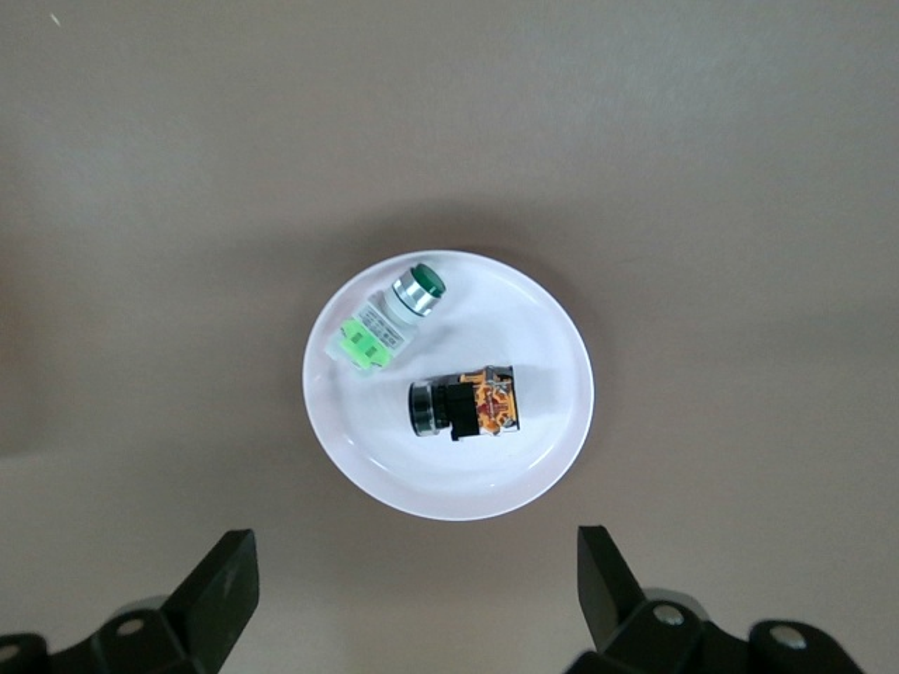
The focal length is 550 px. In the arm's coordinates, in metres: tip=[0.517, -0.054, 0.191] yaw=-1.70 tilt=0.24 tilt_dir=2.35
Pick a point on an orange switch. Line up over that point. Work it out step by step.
Orange switch: pixel (465, 403)
Going straight down, the gripper lands at: (478, 341)
Error right in the image: about -0.005 m
Error up in the image: about -0.030 m
Image right, in the arm's axes = (cos(yaw), sin(yaw)) = (cos(-1.70), sin(-1.70)) = (-0.129, -0.992)
Image up, in the arm's axes = (-sin(yaw), cos(yaw)) = (0.992, -0.129)
Move = error right * image right + error up * image up = -0.005 * (-0.129, -0.992) + (-0.030) * (0.992, -0.129) = (-0.029, 0.009) m
New position = tip + move = (0.517, -0.054) + (-0.029, 0.009) = (0.488, -0.045) m
Distance to move = sqrt((-0.029)^2 + 0.009^2) = 0.030 m
Lined up to begin with (within 0.02 m)? 0.030 >= 0.02, so no
